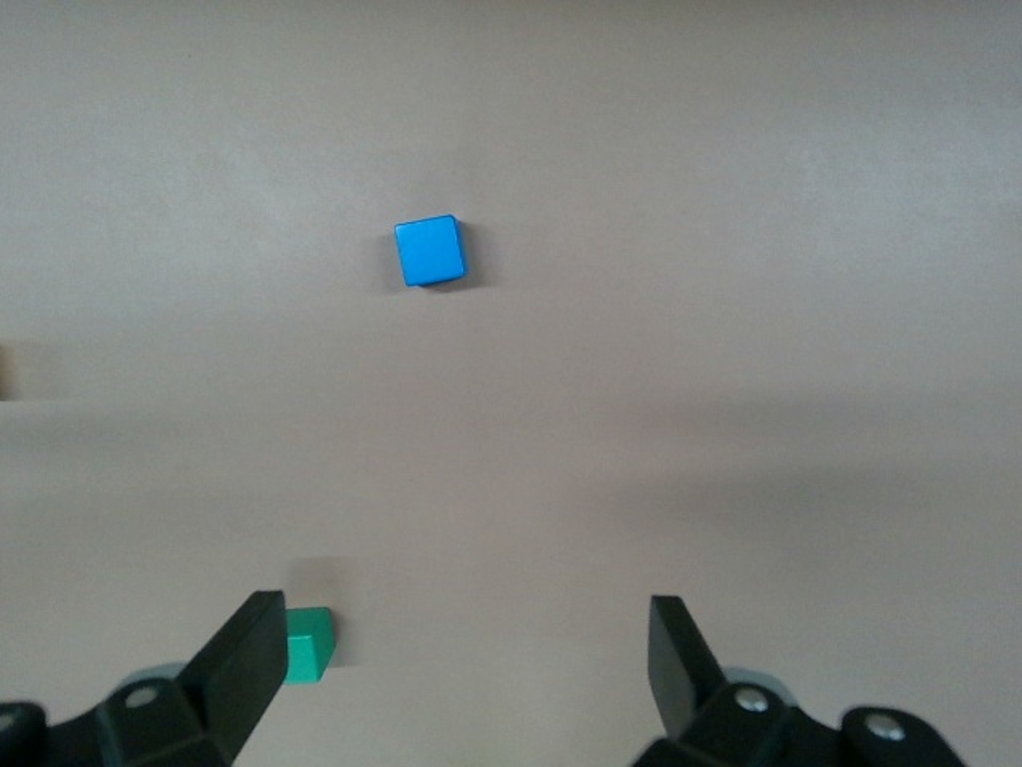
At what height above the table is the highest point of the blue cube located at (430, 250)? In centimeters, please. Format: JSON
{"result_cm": 4.8}
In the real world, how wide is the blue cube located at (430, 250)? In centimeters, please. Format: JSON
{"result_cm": 5.0}
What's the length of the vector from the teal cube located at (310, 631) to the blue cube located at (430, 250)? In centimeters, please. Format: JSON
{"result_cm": 36.5}
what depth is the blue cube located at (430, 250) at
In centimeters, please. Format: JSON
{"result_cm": 49.5}
